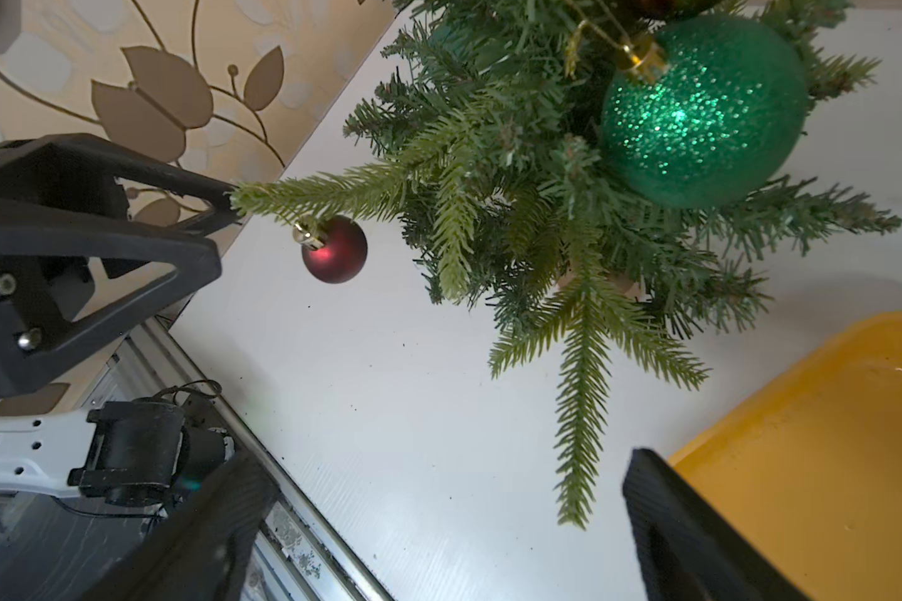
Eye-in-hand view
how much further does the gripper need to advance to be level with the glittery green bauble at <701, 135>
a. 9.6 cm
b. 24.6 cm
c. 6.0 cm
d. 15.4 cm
c
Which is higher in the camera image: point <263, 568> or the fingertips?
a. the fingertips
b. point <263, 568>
a
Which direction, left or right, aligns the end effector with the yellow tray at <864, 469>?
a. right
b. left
a
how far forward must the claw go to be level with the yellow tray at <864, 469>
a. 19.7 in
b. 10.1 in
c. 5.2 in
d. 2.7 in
c
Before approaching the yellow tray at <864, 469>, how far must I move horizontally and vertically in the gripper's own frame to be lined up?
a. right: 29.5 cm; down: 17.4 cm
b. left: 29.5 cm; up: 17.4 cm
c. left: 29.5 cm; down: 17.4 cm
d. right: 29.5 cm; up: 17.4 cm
a
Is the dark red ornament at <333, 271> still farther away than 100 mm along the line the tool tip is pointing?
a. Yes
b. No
b
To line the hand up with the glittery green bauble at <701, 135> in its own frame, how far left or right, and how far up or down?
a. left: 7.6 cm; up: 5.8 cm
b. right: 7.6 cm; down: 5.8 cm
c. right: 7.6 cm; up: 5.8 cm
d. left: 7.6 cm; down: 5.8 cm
c
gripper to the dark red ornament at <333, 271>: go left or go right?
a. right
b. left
b
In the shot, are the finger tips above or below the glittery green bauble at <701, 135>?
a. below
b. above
a
